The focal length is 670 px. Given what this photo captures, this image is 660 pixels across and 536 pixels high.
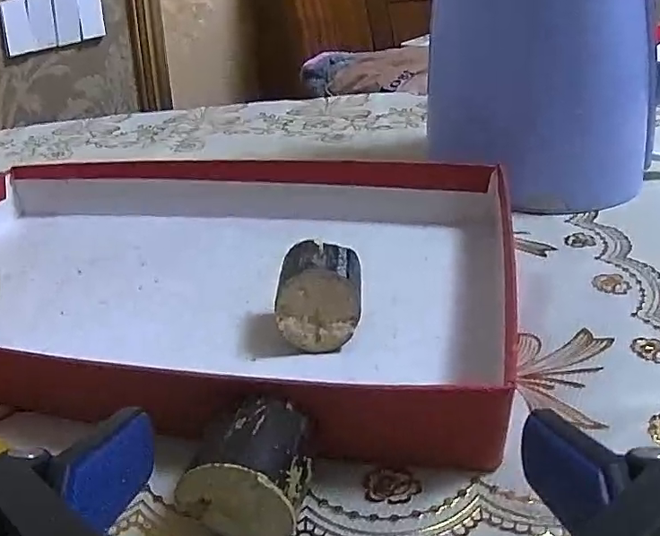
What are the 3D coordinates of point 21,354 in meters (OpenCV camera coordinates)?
(-0.106, 0.030, 0.211)

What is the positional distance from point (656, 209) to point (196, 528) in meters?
0.321

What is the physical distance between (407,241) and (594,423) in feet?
0.511

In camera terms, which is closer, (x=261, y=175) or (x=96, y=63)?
(x=261, y=175)

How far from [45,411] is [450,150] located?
29.0 centimetres

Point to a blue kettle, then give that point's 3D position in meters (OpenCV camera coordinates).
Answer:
(545, 19), at (0.121, -0.140, 0.345)

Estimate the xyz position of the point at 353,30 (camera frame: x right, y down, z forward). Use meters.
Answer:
(0.046, -0.469, 1.264)

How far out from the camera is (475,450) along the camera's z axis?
7.77 inches

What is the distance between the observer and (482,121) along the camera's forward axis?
1.269 feet

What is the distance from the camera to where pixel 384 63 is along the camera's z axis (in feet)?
3.725

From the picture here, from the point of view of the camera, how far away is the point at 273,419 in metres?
0.189

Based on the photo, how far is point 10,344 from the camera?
0.281m

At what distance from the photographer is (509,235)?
0.896ft

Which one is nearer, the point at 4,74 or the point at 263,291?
the point at 263,291

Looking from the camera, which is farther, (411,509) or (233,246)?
(233,246)

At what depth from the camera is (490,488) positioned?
196 mm

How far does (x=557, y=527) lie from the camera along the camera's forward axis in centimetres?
17.7

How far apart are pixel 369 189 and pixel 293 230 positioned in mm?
47
